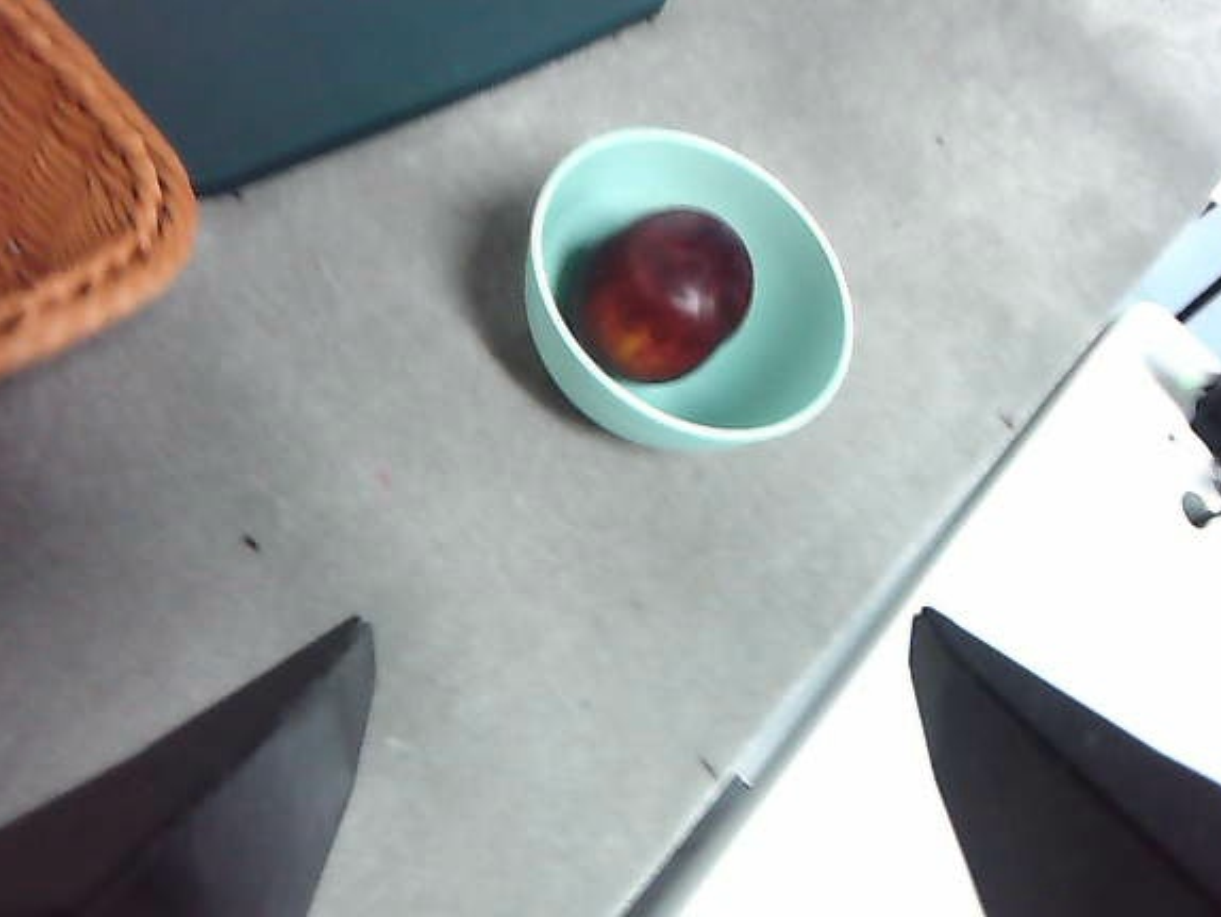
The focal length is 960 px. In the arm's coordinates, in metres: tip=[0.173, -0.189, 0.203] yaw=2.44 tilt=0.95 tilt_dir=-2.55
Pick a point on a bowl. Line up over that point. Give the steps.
Bowl: pixel (790, 396)
Spot straight below the gripper: (414, 831)
Error right in the image ≈ 0.107 m
Error up in the image ≈ 0.140 m
Image right, in the arm's axes = (cos(yaw), sin(yaw)) = (cos(2.44), sin(2.44)) = (-0.764, 0.645)
Image up, in the arm's axes = (-sin(yaw), cos(yaw)) = (-0.645, -0.764)
Move = error right × image right + error up × image up = 0.107 × (-0.764, 0.645) + 0.140 × (-0.645, -0.764) = (-0.172, -0.038) m
New position = tip + move = (0.173, -0.189) + (-0.172, -0.038) = (0.001, -0.227) m
Length of the move = √((-0.172)² + (-0.038)²) = 0.176 m
Lined up already (within 0.02 m)? 0.176 ≥ 0.02, so no
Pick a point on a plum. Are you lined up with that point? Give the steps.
Plum: pixel (668, 292)
Spot straight below the gripper: (414, 831)
Error right in the image ≈ 0.055 m
Error up in the image ≈ 0.161 m
Image right, in the arm's axes = (cos(yaw), sin(yaw)) = (cos(2.44), sin(2.44)) = (-0.764, 0.645)
Image up, in the arm's axes = (-sin(yaw), cos(yaw)) = (-0.645, -0.764)
Move = error right × image right + error up × image up = 0.055 × (-0.764, 0.645) + 0.161 × (-0.645, -0.764) = (-0.146, -0.088) m
New position = tip + move = (0.173, -0.189) + (-0.146, -0.088) = (0.027, -0.277) m
Length of the move = √((-0.146)² + (-0.088)²) = 0.170 m
Lined up (within 0.02 m)? 0.170 ≥ 0.02, so no
